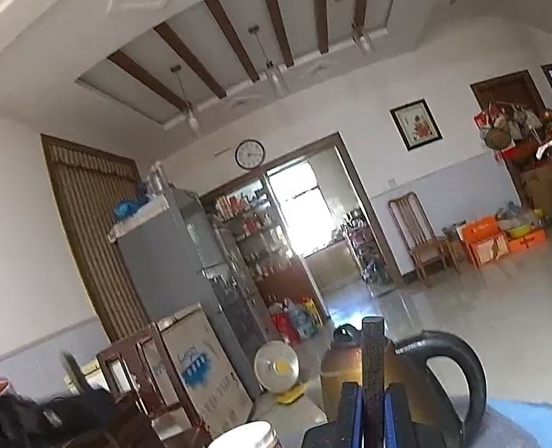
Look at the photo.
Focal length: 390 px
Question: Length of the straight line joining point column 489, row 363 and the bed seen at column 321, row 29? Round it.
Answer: This image doesn't seem to have a bed in it.

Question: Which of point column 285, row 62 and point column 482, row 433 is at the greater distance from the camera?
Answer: Point column 285, row 62.

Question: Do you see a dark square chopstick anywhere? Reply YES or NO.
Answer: YES.

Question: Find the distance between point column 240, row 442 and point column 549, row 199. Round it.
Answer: About 15 ft.

